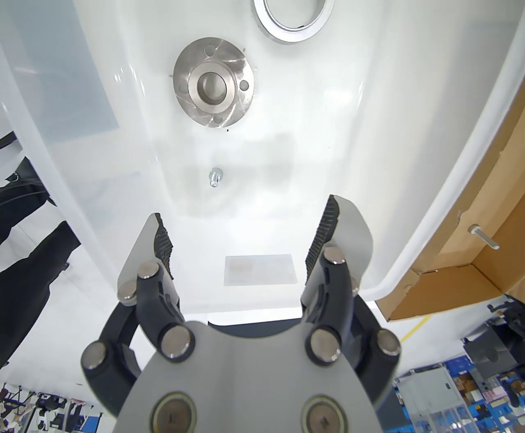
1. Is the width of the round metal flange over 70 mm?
No
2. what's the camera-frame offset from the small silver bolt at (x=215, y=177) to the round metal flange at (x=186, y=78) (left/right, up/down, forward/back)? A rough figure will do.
Left: 11 mm; up: 60 mm; back: 45 mm
